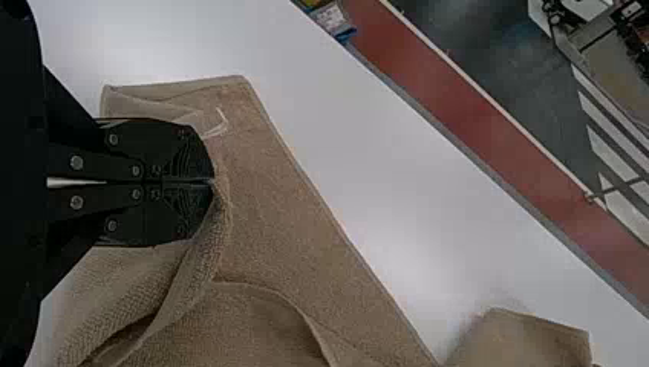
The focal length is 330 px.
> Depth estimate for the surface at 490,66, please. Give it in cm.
About 327.3 centimeters
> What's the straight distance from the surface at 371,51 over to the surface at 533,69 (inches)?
About 112.2 inches
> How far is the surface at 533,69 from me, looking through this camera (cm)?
About 397.1 centimeters
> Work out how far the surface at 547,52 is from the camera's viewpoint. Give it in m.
About 4.715 meters
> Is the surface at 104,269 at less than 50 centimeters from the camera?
Yes
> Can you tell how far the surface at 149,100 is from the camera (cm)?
About 30.0 centimeters
